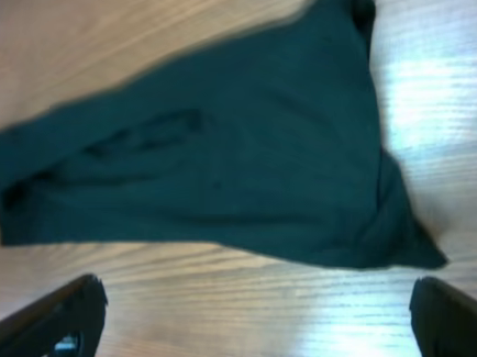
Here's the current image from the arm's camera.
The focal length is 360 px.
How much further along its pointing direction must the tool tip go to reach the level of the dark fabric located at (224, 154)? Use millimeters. 272
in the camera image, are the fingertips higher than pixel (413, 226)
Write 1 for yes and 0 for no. 0
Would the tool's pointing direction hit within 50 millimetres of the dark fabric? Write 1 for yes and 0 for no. 0
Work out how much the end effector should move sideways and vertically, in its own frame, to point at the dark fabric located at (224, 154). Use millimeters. left: 36 and down: 74
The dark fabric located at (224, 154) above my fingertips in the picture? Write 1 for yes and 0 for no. 1
